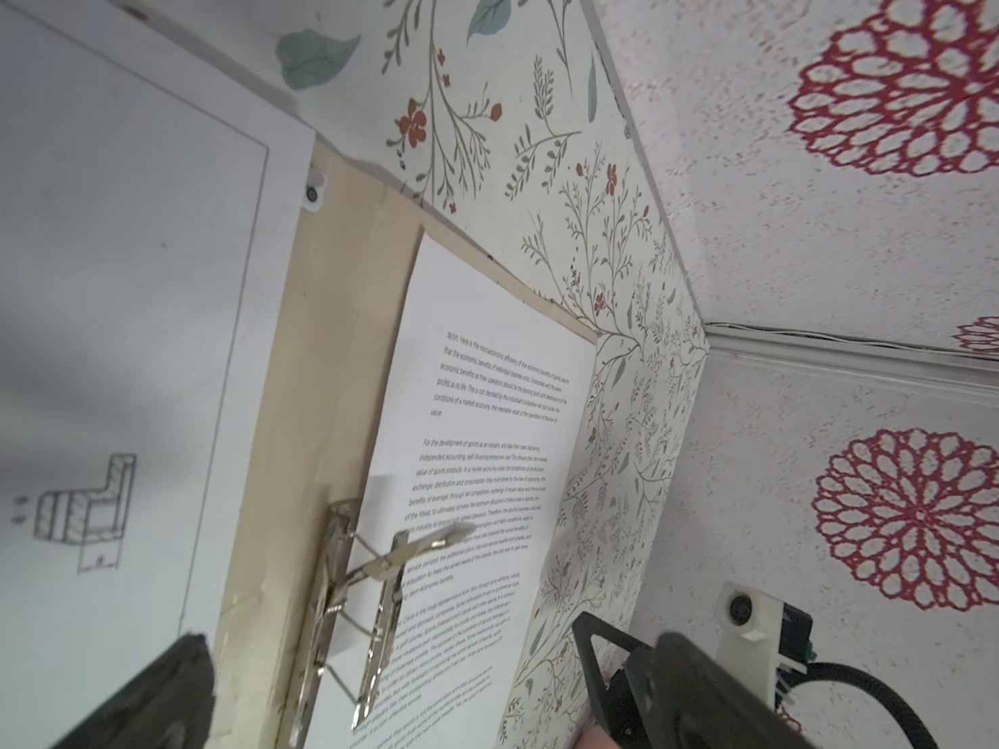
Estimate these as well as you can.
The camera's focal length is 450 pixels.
If the gripper moves 3 centimetres forward, will its fingertips undershoot the metal clip at (383, 569)? Return JSON. -> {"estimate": true}
Tell me if the metal clip at (383, 569) is on the left or right side of the fingertips as seen in the image. Return JSON. -> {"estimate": "left"}
